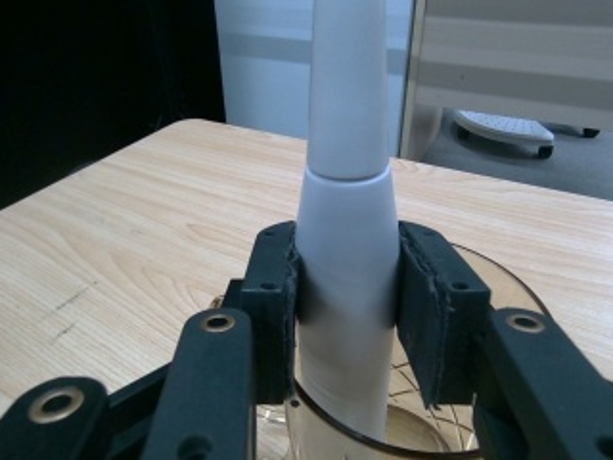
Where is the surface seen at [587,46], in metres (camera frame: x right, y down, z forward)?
(0.737, -0.481, 1.079)

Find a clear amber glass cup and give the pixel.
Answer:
[508, 288]

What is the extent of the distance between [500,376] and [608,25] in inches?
52.23

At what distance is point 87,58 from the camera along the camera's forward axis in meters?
1.275

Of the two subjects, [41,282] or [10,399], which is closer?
[10,399]

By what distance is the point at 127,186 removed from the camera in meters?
0.379

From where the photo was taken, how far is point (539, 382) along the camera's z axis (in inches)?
2.18

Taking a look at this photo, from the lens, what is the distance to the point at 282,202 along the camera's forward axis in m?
0.351

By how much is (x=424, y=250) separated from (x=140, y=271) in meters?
0.242

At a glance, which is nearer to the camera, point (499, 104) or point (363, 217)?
point (363, 217)

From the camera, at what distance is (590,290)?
0.854ft

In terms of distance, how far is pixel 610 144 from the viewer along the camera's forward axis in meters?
1.833

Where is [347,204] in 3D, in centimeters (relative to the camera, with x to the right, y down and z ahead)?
(0.8, -0.5, 8.4)

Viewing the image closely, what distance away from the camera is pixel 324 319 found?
0.093 m

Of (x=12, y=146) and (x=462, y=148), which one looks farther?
(x=462, y=148)

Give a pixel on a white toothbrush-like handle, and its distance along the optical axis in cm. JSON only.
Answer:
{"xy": [345, 135], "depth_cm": 8.0}

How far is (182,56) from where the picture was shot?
1304 millimetres

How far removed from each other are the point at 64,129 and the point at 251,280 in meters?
1.479

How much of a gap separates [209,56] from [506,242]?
119.3cm
